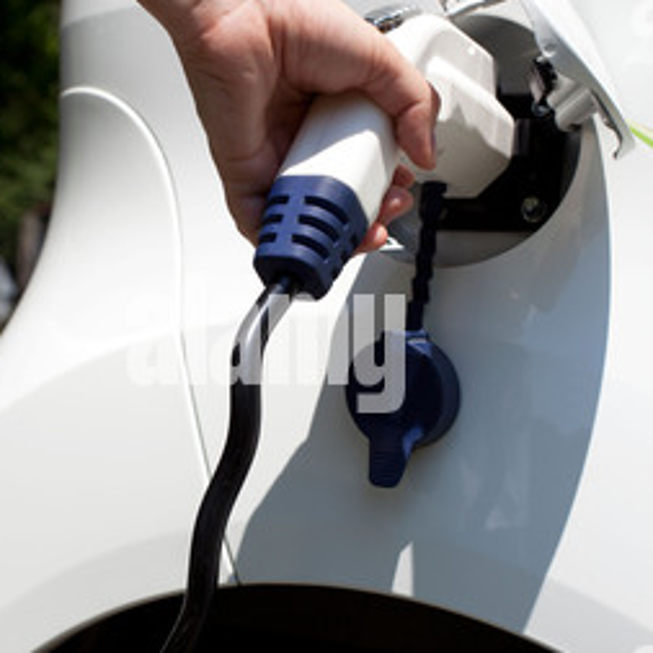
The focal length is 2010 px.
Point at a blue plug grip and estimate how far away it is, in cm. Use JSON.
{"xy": [308, 233], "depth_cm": 100.7}
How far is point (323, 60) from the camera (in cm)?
104.2
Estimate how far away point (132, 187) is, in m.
1.239
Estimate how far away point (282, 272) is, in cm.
101.7
